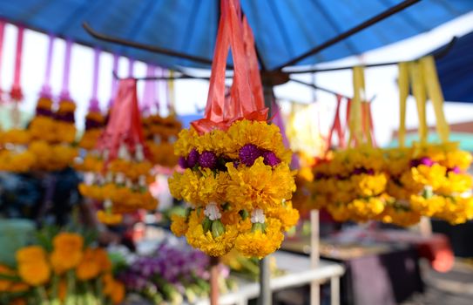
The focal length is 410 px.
Actual length of the hanging flower garland at pixel column 119, row 162, please. Reply in plain English. The longest measurement of the hanging flower garland at pixel column 119, row 162 is around 24.9 centimeters.
Actual length of the pink ribbon at pixel column 17, row 68, please. Reply in plain English. The longest measurement of the pink ribbon at pixel column 17, row 68 is around 15.2 centimeters.
Actual length of the yellow ribbon at pixel column 435, row 96, please. Reply in plain English. The longest measurement of the yellow ribbon at pixel column 435, row 96 is around 13.9 centimeters.
Find which of the pink ribbon at pixel column 17, row 68 and the hanging flower garland at pixel column 119, row 162 lies farther from the camera. Reply in plain English. Seen from the camera, of the pink ribbon at pixel column 17, row 68 and the hanging flower garland at pixel column 119, row 162 the further one is the pink ribbon.
Determine the physical width of the yellow ribbon at pixel column 435, row 96. Reply in plain English. The yellow ribbon at pixel column 435, row 96 measures 2.1 centimeters across.
teleop here, will the hanging flower garland at pixel column 119, row 162 fit between the pads at 5 centimeters open? True or false? false
Can you estimate how wide the marigold garland at pixel column 233, row 189 actually is? Reply in plain English. The width of the marigold garland at pixel column 233, row 189 is 13.0 centimeters.
